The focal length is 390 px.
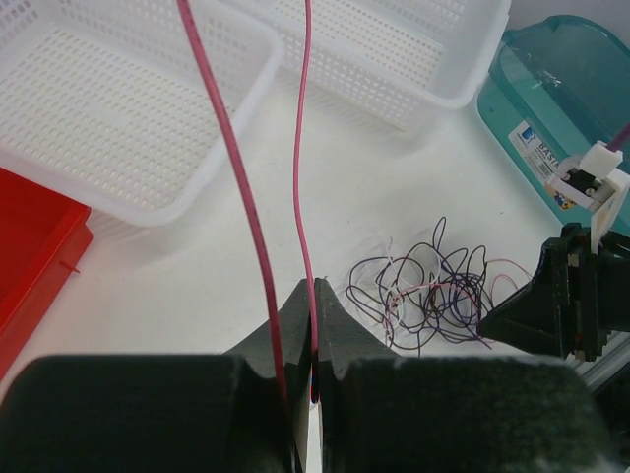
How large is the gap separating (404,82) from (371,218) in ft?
0.519

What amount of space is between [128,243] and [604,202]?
431mm

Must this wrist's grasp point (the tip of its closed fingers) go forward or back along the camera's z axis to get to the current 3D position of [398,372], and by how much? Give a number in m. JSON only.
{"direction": "back", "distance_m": 0.118}

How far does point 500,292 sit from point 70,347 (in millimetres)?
473

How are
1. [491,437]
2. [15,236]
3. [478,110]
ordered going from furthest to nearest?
[478,110] → [15,236] → [491,437]

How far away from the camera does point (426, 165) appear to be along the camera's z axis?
0.520m

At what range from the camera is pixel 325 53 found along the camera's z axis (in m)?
0.450

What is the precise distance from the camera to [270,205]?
1.495 feet

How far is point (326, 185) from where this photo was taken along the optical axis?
1.574 feet

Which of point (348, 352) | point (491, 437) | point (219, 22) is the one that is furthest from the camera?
point (219, 22)

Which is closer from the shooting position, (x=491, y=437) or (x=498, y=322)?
(x=491, y=437)

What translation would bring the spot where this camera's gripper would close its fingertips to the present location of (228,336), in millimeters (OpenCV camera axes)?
(-89, 79, 244)

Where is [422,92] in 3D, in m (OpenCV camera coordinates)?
(0.116, -0.166, 0.424)

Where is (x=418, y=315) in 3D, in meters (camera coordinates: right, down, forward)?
(0.115, 0.083, 0.438)

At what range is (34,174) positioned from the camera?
0.313m

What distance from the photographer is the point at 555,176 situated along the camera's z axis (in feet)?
0.962

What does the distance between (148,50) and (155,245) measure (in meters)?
0.257

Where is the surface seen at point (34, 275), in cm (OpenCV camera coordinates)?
(-22.9, 2.7, 31.0)

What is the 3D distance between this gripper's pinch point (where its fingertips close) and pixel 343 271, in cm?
29.5

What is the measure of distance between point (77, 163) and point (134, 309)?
17.8cm

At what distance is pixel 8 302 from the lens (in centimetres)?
29.9

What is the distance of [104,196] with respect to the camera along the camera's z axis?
0.321m

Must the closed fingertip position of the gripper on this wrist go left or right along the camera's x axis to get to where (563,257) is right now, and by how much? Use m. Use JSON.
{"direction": "right", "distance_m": 0.188}

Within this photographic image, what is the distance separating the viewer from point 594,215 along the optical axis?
284 millimetres

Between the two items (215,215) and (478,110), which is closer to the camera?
(215,215)

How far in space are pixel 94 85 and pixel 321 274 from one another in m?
0.357

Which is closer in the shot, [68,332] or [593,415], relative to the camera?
[593,415]
